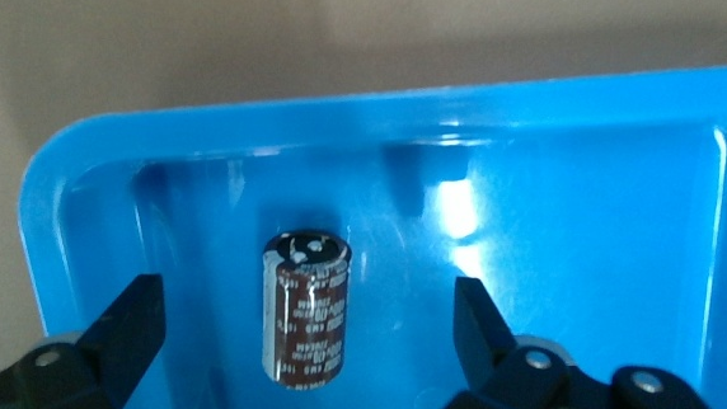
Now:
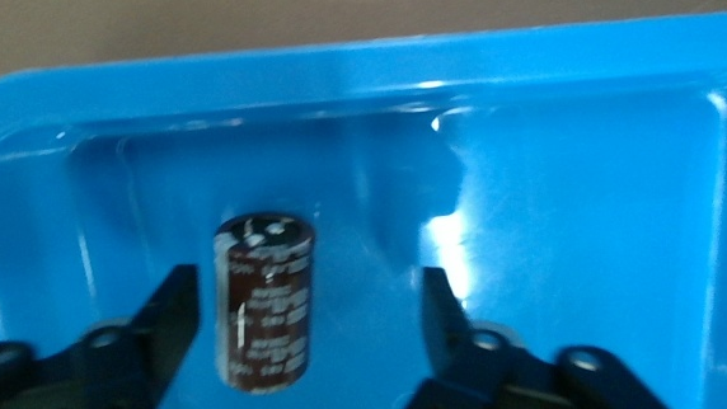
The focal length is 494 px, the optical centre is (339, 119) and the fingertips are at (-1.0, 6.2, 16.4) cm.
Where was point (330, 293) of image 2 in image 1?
[362, 299]
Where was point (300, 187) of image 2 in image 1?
[334, 205]
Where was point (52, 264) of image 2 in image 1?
[122, 271]
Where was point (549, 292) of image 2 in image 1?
[560, 294]
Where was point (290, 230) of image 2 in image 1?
[329, 248]
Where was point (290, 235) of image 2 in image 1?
[329, 253]
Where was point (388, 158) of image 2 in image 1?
[413, 181]
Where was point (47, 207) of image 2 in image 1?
[117, 223]
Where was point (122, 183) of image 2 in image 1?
[180, 201]
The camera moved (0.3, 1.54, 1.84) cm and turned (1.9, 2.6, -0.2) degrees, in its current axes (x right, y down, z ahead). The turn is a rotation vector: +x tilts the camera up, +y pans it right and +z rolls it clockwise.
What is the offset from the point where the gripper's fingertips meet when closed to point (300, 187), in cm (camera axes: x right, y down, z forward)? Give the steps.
Same point in image 1: (334, 205)
Lens distortion: small
Without the rotation = (334, 205) rotated by (-1.9, -2.6, 0.2) degrees = (311, 222)
Disparity in y = 222 − 187 = 35 px
Pixels from centre = 222 − 119 = 103 px
Depth = (focal length × move down − pixels from centre × move ahead) / disparity = (494 × 1.54 − 103 × 1.84) / 35 = (760.76 − 189.52) / 35 = 571.24 / 35 = 16.3 cm
Right of the camera = (x − centre x) × depth / focal length = (300 − 339) × 16.3 / 494 = -1.3 cm
Down from the camera = (y − centre y) × depth / focal length = (187 − 119) × 16.3 / 494 = 2.2 cm
Offset = (right, down, depth) − fingertips = (-1.3, 2.2, 16.3) − (-1.0, 6.2, 16.4) = (-0.3, -4.0, -0.1) cm
Would the fingertips close on that exact spot? no
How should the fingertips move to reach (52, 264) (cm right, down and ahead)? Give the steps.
Same point in image 1: (122, 271)
Lens distortion: small
Without the rotation = (122, 271) rotated by (-1.9, -2.6, 0.2) degrees = (92, 292)
Disparity in x = 92 − 52 = 40 px
Pixels from centre = 92 − 339 = -247 px
Depth = (focal length × move right − pixels from centre × move ahead) / disparity = (494 × 0.3 − (-247) × 1.84) / 40 = (148.2 − (-454.48)) / 40 = 602.68 / 40 = 15.1 cm
Right of the camera = (x − centre x) × depth / focal length = (52 − 339) × 15.1 / 494 = -8.8 cm
Down from the camera = (y − centre y) × depth / focal length = (264 − 119) × 15.1 / 494 = 4.4 cm
Offset = (right, down, depth) − fingertips = (-8.8, 4.4, 15.1) − (-1.0, 6.2, 16.4) = (-7.8, -1.8, -1.3) cm
Would the fingertips close on that exact spot? no
